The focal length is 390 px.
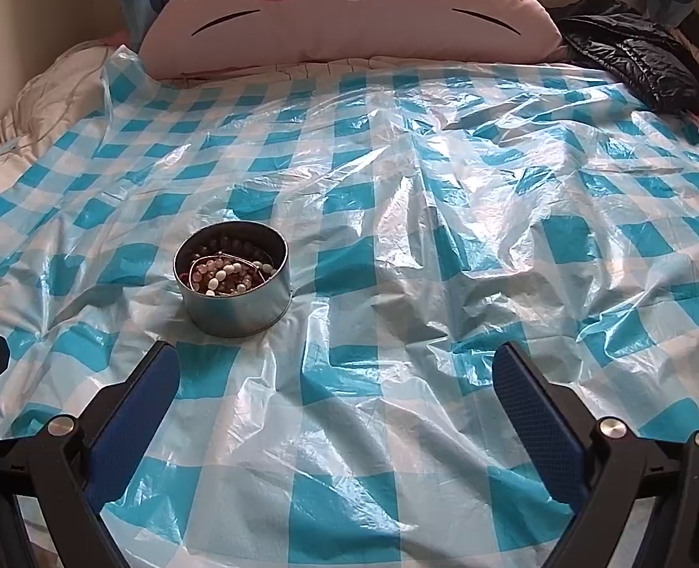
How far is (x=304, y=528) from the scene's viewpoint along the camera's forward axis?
173mm

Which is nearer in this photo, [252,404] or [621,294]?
[252,404]

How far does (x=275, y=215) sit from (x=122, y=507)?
0.320 meters

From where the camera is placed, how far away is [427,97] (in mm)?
665

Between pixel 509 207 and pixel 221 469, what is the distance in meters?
0.341

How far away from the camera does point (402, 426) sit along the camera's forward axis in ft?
0.733

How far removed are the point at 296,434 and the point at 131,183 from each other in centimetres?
44.8

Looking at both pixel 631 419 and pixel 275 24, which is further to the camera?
pixel 275 24

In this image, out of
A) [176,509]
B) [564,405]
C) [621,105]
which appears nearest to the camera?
[564,405]

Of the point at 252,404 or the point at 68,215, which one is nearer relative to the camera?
the point at 252,404

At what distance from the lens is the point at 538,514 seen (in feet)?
0.560

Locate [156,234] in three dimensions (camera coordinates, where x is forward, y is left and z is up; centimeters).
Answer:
(37.4, 20.4, 4.9)

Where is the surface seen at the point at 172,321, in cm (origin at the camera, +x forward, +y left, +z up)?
(31.0, 15.1, -3.6)

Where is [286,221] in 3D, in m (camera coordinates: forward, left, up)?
(0.397, 0.066, 0.064)

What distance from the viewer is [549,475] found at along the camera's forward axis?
0.077m

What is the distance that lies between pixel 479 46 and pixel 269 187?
657 millimetres

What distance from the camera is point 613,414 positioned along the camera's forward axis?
0.201 metres

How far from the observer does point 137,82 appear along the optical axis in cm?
69.8

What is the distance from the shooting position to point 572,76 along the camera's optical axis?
2.209ft

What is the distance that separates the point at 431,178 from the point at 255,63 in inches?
26.80

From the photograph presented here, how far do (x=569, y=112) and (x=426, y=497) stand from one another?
647 mm

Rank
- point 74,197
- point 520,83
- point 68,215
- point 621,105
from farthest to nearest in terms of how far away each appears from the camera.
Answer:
point 520,83
point 621,105
point 74,197
point 68,215

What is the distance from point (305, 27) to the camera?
2.523 ft
